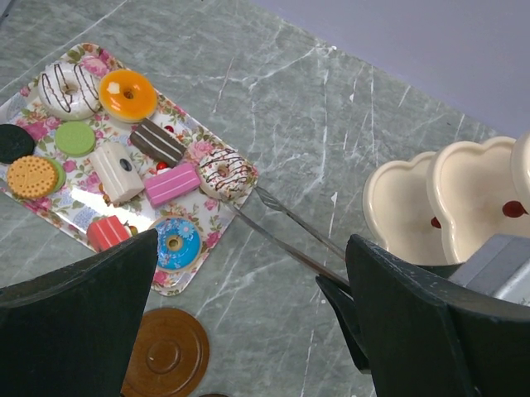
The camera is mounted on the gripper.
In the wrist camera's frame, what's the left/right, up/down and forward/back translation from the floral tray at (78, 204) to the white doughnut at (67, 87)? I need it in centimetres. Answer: left by 1.2 cm; up by 14.1 cm; back by 0.3 cm
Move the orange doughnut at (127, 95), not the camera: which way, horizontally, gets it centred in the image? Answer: right
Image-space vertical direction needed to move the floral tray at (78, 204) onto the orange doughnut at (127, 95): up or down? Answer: up
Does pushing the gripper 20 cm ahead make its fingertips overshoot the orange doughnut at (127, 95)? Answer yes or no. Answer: no
